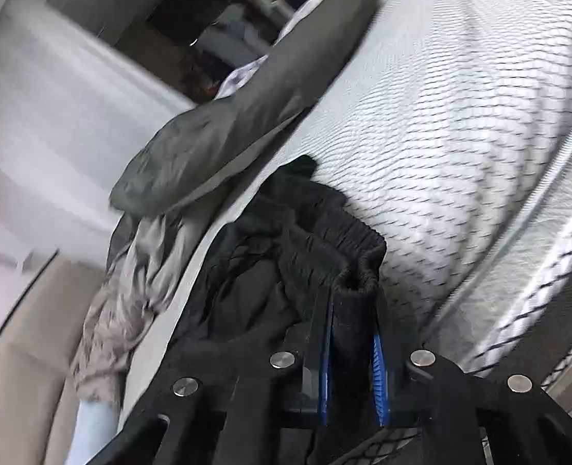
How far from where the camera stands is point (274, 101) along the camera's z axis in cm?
53.6

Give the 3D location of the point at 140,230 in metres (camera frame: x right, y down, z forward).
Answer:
(-0.435, -0.001, 0.872)

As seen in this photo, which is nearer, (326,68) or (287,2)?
(326,68)

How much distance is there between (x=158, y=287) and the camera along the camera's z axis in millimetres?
835

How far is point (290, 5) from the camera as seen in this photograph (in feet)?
5.71

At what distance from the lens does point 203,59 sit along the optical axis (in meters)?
2.64

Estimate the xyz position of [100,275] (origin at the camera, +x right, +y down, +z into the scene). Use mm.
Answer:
(-1237, 294, 1809)

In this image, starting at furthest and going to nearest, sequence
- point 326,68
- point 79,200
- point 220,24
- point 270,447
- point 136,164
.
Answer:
point 220,24
point 79,200
point 136,164
point 326,68
point 270,447

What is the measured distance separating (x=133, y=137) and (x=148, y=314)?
108.9 cm

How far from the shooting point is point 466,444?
46mm

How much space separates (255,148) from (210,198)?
0.781ft

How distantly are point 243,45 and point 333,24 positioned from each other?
2.43 m

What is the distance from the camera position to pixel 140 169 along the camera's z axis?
2.875 ft

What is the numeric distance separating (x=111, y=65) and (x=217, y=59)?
1.55 meters

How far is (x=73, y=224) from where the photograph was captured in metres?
1.71

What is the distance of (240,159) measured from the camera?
2.017ft

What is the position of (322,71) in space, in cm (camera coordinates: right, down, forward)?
(5.7, -28.9, 51.6)

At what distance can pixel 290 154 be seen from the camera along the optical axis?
0.51 metres

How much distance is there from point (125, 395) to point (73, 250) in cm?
133.2

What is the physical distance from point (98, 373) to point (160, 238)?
0.65 meters

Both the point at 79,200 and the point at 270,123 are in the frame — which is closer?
the point at 270,123

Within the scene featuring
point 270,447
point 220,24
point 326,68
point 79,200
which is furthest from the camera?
point 220,24
